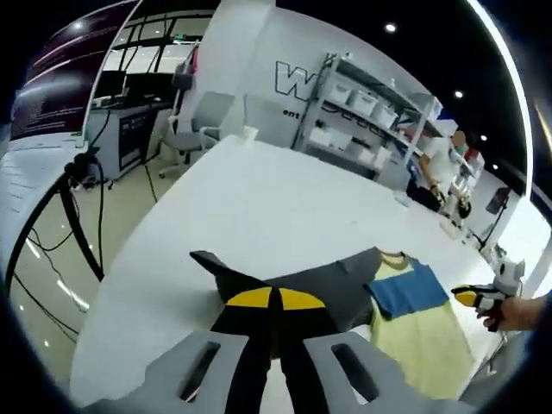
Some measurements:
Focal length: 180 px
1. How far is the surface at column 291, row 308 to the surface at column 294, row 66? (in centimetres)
273.0
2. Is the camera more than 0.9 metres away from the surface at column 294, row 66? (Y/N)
Y
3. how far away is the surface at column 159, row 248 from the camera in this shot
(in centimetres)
22.6
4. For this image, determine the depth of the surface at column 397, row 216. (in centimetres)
68.9
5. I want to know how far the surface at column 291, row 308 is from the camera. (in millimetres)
78
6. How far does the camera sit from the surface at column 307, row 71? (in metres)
2.010
